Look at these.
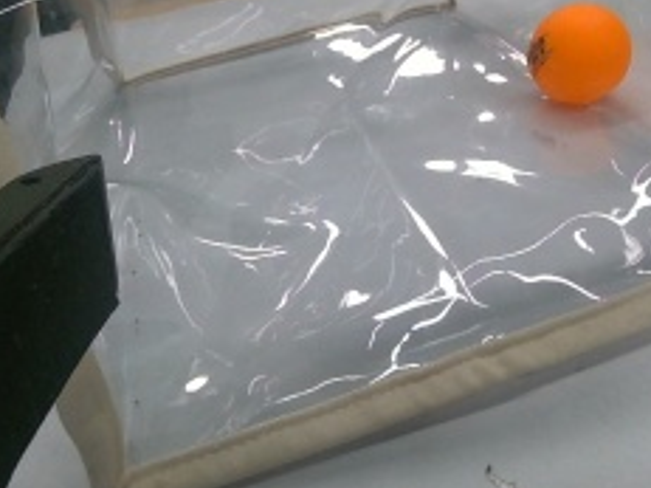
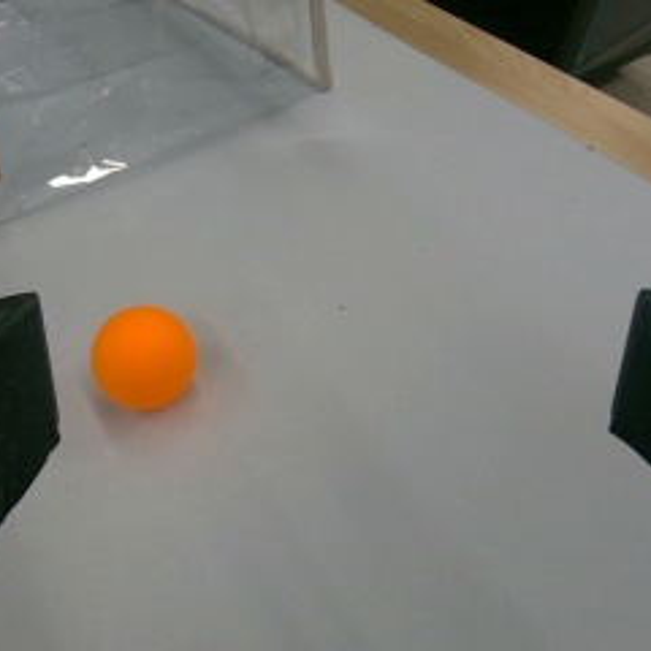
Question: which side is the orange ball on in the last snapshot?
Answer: Left

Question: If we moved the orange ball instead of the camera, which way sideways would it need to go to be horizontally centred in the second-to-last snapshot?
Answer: Left

